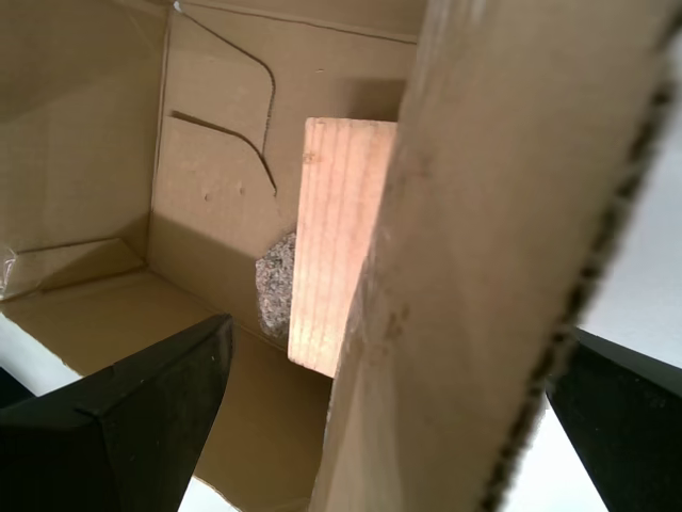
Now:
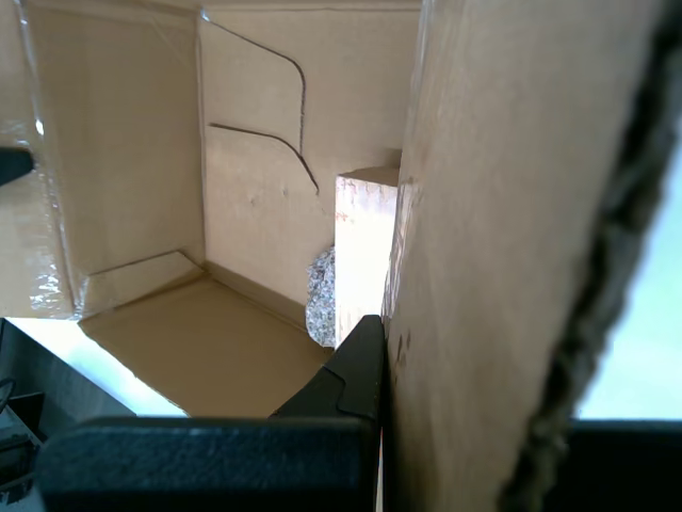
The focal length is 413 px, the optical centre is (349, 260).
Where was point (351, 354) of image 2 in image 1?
on the gripper
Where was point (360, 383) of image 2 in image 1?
on the gripper
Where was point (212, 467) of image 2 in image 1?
on the gripper
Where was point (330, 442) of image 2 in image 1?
on the gripper
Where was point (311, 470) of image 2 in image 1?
on the gripper
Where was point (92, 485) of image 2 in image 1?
on the gripper
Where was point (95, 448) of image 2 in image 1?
on the gripper
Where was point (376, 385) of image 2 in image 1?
on the gripper
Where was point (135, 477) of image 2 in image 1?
on the gripper
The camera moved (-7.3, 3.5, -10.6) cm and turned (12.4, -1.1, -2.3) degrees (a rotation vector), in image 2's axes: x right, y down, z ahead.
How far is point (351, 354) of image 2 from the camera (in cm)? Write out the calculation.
Match in image 1: it moves with the camera, so can't triangulate
Depth by eye ~ 7.9 cm
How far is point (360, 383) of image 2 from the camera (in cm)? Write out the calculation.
Match in image 1: it moves with the camera, so can't triangulate
Depth by eye ~ 6.7 cm
